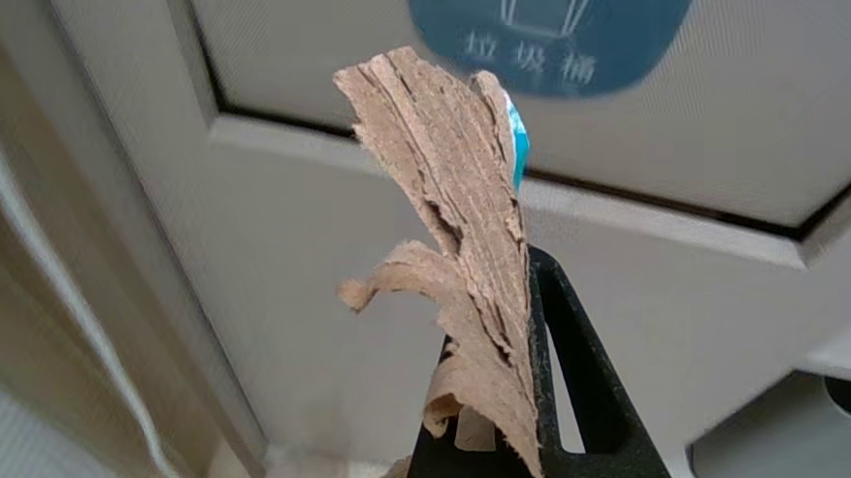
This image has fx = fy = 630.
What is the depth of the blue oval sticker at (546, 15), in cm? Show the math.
True span ≈ 9.8 cm
Opposite edges: (411, 15), (684, 15)
Span in pixels = 684 - 411 = 273 px
Distance from the camera = focal length × true span / span in pixels = 630 × 9.8 / 273 = 22.6 cm
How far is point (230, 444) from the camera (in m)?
0.64
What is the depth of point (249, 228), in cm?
37.3
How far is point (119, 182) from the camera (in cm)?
34.0
